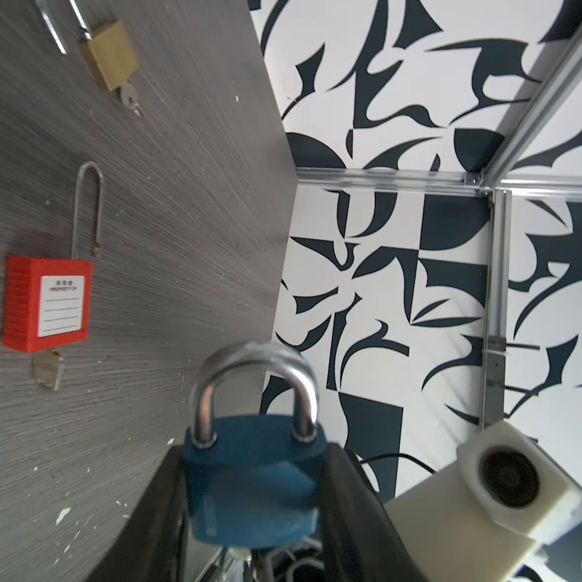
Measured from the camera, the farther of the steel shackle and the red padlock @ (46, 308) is the red padlock.
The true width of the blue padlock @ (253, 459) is 3.7 cm.
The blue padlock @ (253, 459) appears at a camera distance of 8.2 cm.
